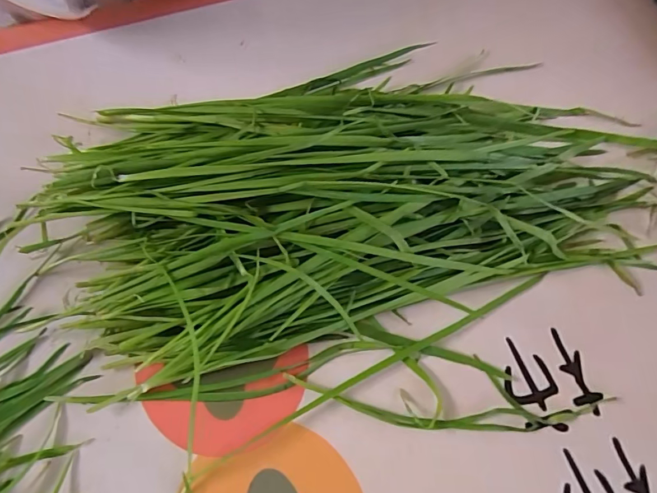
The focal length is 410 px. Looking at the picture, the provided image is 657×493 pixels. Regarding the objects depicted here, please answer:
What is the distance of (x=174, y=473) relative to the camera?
7.95 inches

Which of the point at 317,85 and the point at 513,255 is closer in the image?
the point at 513,255

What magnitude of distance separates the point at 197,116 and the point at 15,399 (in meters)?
0.20

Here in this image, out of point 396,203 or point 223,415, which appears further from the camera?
point 396,203

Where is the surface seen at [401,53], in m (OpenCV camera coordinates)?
(0.052, -0.145, 0.320)

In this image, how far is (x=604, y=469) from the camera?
9.01 inches

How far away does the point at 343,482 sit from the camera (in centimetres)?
21.0

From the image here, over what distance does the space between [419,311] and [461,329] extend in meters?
0.02

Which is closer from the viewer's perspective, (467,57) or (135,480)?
(135,480)

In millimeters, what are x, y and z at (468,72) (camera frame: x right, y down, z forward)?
(100, -128, 322)

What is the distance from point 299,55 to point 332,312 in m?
0.23

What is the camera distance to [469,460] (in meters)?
0.22

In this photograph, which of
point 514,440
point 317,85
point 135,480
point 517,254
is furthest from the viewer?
point 317,85

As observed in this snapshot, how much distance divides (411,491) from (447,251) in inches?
4.88

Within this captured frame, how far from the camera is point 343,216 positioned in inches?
9.17

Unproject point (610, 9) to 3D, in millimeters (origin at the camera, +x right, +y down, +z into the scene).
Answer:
(219, -189, 365)

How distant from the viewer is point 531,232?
0.840 feet

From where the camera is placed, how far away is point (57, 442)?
0.20 metres

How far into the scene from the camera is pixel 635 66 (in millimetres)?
334

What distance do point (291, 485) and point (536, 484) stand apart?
0.12m

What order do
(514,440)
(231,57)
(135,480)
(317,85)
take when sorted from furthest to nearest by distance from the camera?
(231,57) → (317,85) → (514,440) → (135,480)

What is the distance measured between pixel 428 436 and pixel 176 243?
17.0 cm

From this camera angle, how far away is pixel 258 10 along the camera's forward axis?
342mm
